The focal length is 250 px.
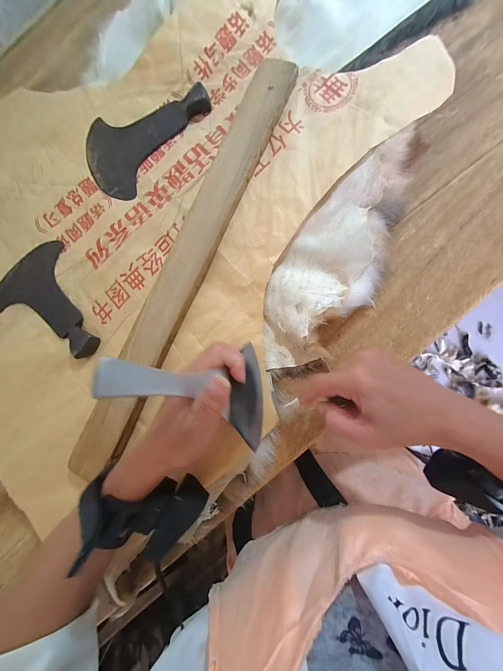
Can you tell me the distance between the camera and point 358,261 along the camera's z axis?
25.3 cm

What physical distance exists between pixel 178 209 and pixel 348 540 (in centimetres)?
36.7

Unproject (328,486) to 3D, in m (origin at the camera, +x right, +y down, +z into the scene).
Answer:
(0.104, 0.202, 0.324)

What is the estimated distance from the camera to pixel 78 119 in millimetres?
332

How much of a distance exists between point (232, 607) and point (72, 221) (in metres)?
0.444

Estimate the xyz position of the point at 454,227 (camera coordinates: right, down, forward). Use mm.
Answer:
(217, -115, 261)

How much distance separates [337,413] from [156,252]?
0.259 metres

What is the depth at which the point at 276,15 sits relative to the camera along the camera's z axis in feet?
0.977

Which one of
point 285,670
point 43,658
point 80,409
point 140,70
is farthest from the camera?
point 140,70

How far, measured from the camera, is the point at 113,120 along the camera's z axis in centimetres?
32.9

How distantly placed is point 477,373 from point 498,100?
3.676ft

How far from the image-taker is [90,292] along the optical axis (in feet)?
0.977

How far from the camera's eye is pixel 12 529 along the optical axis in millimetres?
292

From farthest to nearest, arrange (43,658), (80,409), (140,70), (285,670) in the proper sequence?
1. (140,70)
2. (80,409)
3. (43,658)
4. (285,670)

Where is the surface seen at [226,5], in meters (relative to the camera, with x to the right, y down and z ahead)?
(-0.029, -0.387, 0.296)

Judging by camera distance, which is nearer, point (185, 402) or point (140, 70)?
point (185, 402)

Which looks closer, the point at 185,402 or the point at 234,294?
the point at 185,402

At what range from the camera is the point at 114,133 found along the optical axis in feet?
1.068

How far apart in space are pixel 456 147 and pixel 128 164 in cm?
38.4

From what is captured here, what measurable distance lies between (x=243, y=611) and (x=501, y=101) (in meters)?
0.553

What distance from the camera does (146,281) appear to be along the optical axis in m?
0.288

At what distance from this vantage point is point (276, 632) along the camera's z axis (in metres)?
0.163

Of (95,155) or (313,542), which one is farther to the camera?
(95,155)
